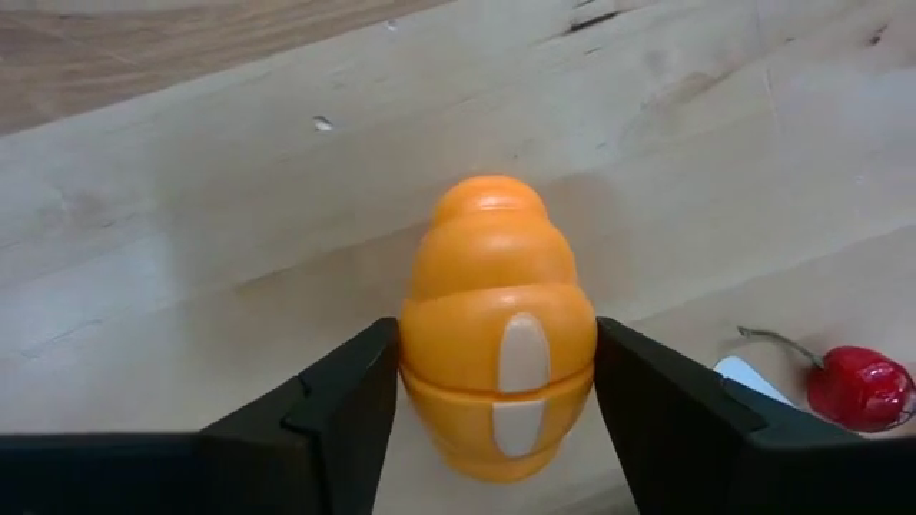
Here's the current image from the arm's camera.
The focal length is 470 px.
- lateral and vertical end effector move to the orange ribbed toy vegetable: left: 3 millimeters, up: 16 millimeters
